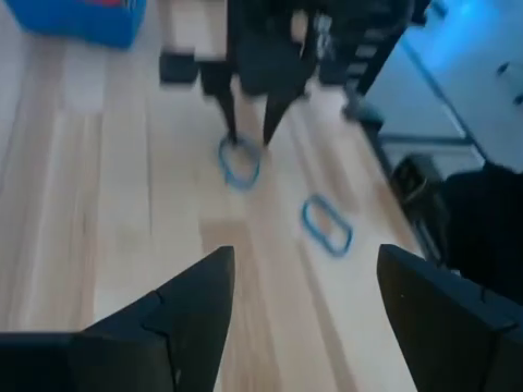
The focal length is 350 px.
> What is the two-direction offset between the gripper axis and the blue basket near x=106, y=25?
8.6 inches to the left / 4.3 inches up
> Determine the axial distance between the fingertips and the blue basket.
Approximately 14.5 inches
